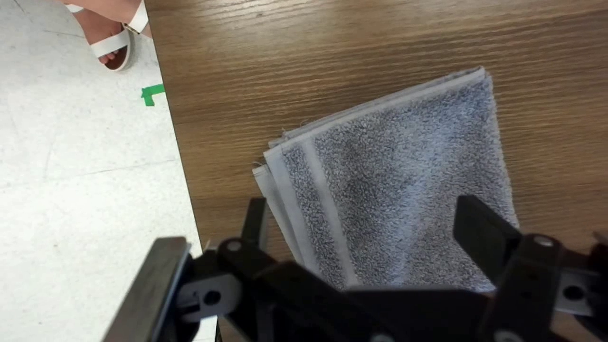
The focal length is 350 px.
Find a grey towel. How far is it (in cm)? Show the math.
Location: (368, 174)
Edge pixels: (276, 216), (507, 174)
Size in pixels = sqrt((507 - 276)^2 + (216 - 174)^2) = 235 px
True size ≈ 19.1 cm
Depth = focal length * true size / size in pixels = 350 * 19.1 / 235 = 28.4 cm
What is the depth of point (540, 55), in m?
0.268
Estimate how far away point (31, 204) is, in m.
1.086
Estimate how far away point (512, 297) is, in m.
0.083
